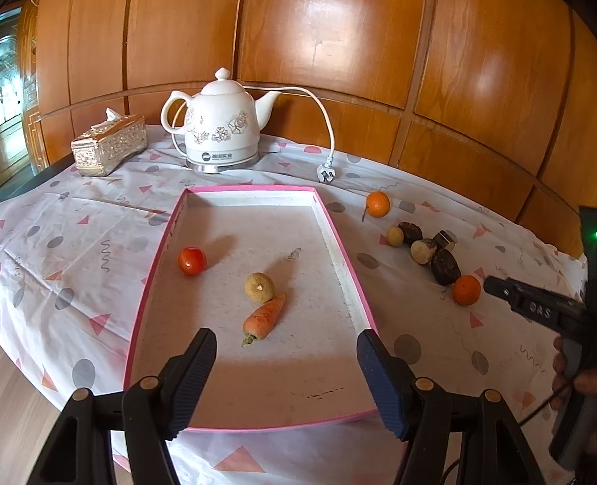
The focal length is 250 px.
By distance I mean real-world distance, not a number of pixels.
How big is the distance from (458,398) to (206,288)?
0.222m

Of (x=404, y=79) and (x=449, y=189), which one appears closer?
(x=404, y=79)

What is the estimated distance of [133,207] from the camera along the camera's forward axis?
334 millimetres

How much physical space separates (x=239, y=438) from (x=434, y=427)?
0.466 ft

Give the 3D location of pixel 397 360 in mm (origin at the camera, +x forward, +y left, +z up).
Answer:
(84, -38, -44)

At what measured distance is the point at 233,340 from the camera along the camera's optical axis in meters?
0.192

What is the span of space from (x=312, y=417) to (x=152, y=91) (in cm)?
79.1

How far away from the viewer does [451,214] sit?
46.1 centimetres

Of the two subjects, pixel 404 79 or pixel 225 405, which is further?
pixel 404 79

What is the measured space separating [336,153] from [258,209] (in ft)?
0.869

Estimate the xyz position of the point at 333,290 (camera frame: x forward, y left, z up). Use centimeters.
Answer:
(25.2, -3.6, -4.8)

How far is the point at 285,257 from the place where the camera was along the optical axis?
0.915 ft

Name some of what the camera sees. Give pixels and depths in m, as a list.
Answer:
- small yellowish fruit [260, 287]: 0.213 m
- carrot [265, 318]: 0.193 m
- red tomato [192, 261]: 0.227 m
- pink-rimmed tray [364, 307]: 0.204 m
- silver tissue box [108, 144]: 0.402 m
- white kettle [222, 121]: 0.390 m

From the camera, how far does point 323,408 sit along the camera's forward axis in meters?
0.157

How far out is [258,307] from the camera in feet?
0.726

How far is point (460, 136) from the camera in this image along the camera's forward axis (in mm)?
439

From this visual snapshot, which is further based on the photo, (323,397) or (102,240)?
(102,240)

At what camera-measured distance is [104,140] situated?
38.6 cm
